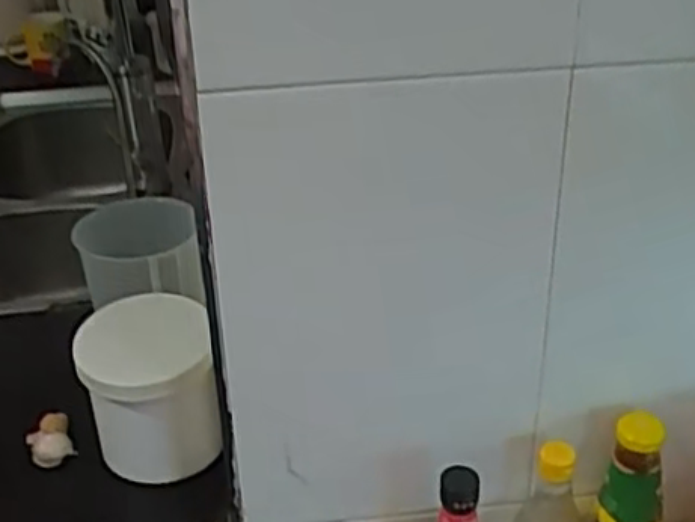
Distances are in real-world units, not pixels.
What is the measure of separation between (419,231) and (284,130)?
203mm

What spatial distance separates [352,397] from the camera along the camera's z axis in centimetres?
124.0

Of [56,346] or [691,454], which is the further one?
[56,346]

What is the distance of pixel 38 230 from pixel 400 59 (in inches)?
37.83

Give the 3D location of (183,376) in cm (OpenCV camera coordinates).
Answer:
(-14.4, 10.1, 84.1)

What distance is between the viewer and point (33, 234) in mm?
1441

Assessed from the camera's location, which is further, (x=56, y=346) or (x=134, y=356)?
(x=56, y=346)

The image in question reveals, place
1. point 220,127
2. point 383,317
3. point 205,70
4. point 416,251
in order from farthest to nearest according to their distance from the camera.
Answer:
point 383,317, point 416,251, point 220,127, point 205,70

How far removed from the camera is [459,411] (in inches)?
46.47

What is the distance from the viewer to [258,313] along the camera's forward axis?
1.131 meters

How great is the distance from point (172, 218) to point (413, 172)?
1.010ft

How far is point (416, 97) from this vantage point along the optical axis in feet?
2.255

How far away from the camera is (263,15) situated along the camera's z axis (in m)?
0.594

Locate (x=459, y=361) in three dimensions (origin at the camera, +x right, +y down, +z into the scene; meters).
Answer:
(0.132, 0.118, 1.135)

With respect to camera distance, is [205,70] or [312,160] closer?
[205,70]

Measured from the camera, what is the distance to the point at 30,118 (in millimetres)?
1879

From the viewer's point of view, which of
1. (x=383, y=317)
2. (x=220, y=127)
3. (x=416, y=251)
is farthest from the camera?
(x=383, y=317)

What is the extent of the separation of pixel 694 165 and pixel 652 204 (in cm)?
6.5

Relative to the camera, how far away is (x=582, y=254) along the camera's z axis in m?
0.963

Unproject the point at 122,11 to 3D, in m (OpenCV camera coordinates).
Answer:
(-0.351, -0.390, 1.504)

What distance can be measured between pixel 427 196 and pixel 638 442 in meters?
0.278

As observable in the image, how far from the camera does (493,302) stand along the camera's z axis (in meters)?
1.031

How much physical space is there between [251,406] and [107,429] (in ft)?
1.351
